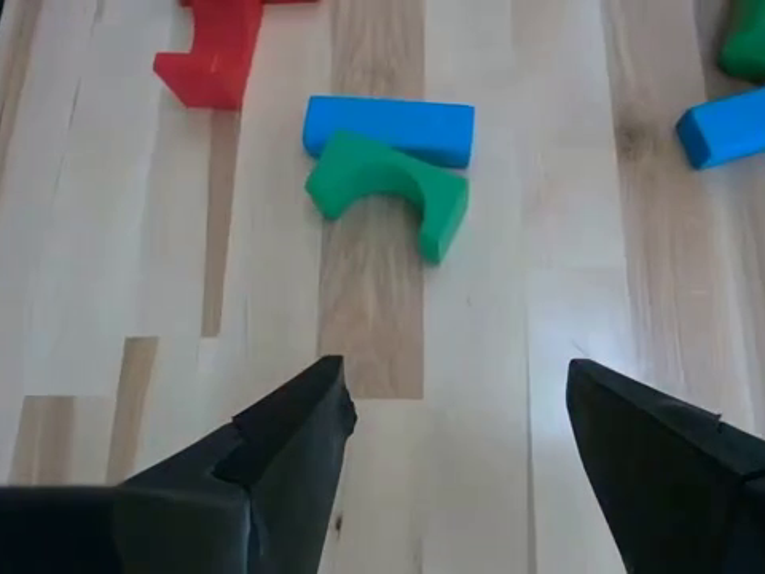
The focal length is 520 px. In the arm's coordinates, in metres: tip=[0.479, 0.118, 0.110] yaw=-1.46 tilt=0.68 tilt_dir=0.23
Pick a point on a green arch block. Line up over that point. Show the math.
Green arch block: pixel (383, 179)
Where the gripper would land: (468, 412)
Offset right in the picture ≈ -0.034 m
Offset up in the picture ≈ 0.097 m
Picture right, in the arm's axes = (cos(yaw), sin(yaw)) = (cos(-1.46), sin(-1.46)) = (0.111, -0.994)
Picture up, in the arm's axes = (-sin(yaw), cos(yaw)) = (0.994, 0.111)
Move = offset right · picture right + offset up · picture up = -0.034 · (0.111, -0.994) + 0.097 · (0.994, 0.111) = (0.093, 0.045) m
Target = tip + move = (0.479, 0.118) + (0.093, 0.045) = (0.572, 0.163) m
Length of the move = √(0.093² + 0.045²) = 0.103 m
Lined up before moving (within 0.02 m)? 0.103 ≥ 0.02, so no
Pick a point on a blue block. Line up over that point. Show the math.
Blue block: pixel (389, 128)
Where the gripper would land: (468, 412)
Offset right in the picture ≈ -0.032 m
Offset up in the picture ≈ 0.121 m
Picture right, in the arm's axes = (cos(yaw), sin(yaw)) = (cos(-1.46), sin(-1.46)) = (0.111, -0.994)
Picture up, in the arm's axes = (-sin(yaw), cos(yaw)) = (0.994, 0.111)
Move = offset right · picture right + offset up · picture up = -0.032 · (0.111, -0.994) + 0.121 · (0.994, 0.111) = (0.117, 0.045) m
Target = tip + move = (0.479, 0.118) + (0.117, 0.045) = (0.596, 0.163) m
Length of the move = √(0.117² + 0.045²) = 0.125 m
Lined up before moving (within 0.02 m)? 0.125 ≥ 0.02, so no
